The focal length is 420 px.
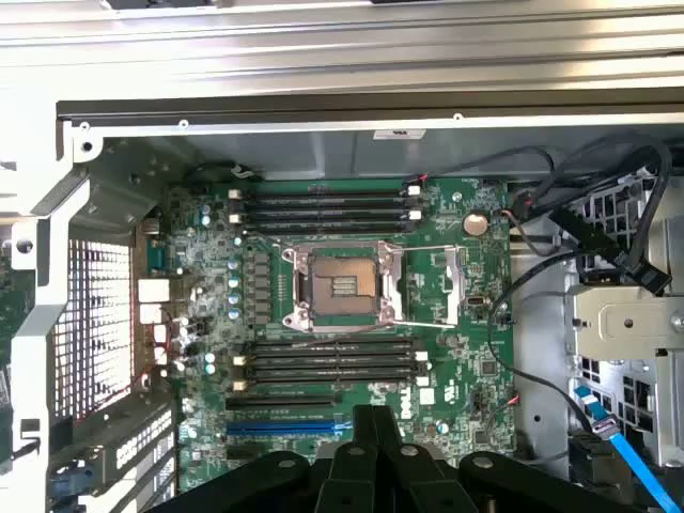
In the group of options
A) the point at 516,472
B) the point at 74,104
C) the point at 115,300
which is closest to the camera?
the point at 516,472

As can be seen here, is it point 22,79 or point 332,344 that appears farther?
point 22,79

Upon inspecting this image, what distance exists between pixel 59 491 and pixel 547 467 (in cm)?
36.1

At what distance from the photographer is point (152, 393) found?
343mm

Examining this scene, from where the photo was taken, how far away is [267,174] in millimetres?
343

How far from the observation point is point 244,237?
356 mm

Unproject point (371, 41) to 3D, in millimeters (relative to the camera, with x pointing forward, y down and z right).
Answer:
(383, -202, 28)

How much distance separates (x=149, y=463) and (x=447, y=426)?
0.234m

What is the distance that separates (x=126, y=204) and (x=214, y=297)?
11.2 cm

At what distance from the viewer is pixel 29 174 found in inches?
8.31

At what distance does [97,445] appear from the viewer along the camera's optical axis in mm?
247

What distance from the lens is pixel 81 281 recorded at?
25.5 cm

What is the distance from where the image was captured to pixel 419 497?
0.273 feet

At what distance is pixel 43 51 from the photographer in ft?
1.263

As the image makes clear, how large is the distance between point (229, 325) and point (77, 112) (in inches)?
7.87

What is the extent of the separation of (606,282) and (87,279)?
1.173 feet

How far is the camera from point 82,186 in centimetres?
22.4

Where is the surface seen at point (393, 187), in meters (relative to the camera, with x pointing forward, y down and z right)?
(0.359, -0.063, 0.045)

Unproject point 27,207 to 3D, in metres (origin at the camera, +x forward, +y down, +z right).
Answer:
(0.212, -0.027, -0.160)

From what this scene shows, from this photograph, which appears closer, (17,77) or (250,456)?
(250,456)

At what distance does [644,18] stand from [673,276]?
0.257 metres

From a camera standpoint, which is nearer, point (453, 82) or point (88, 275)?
point (88, 275)

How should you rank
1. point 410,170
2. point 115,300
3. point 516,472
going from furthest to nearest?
point 410,170, point 115,300, point 516,472
